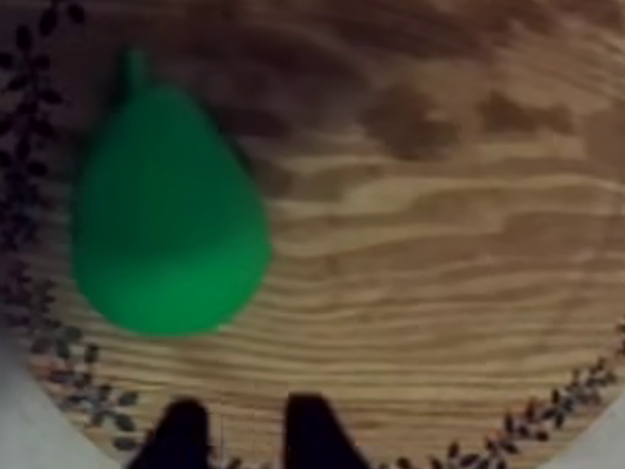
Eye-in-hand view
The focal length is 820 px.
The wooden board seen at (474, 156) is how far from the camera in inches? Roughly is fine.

12 inches

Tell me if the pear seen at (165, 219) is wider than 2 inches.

yep

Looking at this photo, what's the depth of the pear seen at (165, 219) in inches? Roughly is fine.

9 inches

